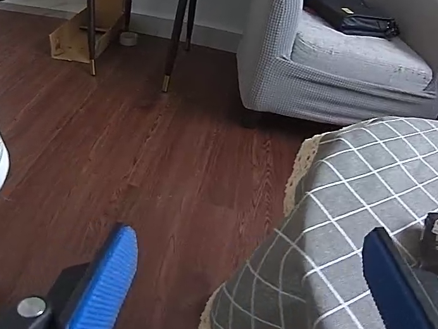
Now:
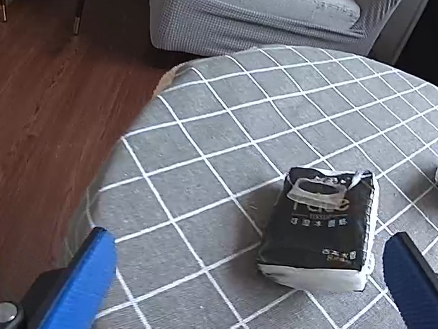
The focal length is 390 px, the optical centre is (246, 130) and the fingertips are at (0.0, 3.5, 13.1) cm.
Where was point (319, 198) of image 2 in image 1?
out of view
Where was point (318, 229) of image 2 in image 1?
out of view
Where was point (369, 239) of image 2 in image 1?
out of view
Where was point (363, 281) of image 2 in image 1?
out of view
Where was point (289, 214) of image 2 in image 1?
[434, 243]
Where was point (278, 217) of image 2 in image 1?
[426, 246]
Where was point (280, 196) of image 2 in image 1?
[424, 233]
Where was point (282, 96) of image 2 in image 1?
[406, 160]
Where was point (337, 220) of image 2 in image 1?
out of view
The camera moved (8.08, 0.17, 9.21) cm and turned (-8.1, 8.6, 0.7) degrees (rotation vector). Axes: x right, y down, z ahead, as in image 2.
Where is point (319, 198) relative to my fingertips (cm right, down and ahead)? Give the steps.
Same point in image 1: out of view, so can't triangulate
Depth by eye ≈ 20.7 cm
Right of the camera ≈ 4.0 cm
Down from the camera ≈ 3.7 cm
Offset = (right, down, depth) - fingertips = (4.0, 3.7, 20.7) - (0.0, 3.5, 13.1) = (4.0, 0.2, 7.6) cm
Between the fingers? no
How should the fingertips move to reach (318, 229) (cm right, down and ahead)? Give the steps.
Same point in image 1: out of view, so can't triangulate
Depth by eye ≈ 19.1 cm
Right of the camera ≈ 3.6 cm
Down from the camera ≈ 5.0 cm
Offset = (right, down, depth) - fingertips = (3.6, 5.0, 19.1) - (0.0, 3.5, 13.1) = (3.6, 1.5, 6.0) cm
Between the fingers? no
